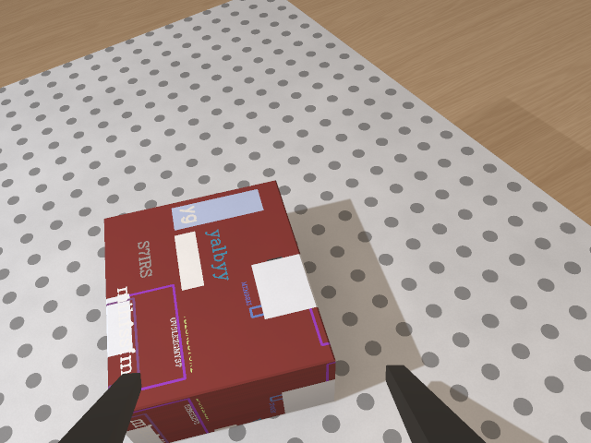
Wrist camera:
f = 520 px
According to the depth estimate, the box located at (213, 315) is 238 mm from the camera.
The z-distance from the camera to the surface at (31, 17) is 1943 mm.
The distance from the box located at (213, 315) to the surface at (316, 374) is 54 mm.
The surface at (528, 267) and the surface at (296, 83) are 228 mm apart.
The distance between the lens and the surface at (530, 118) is 1435 mm.
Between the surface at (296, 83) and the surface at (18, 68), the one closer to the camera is the surface at (296, 83).
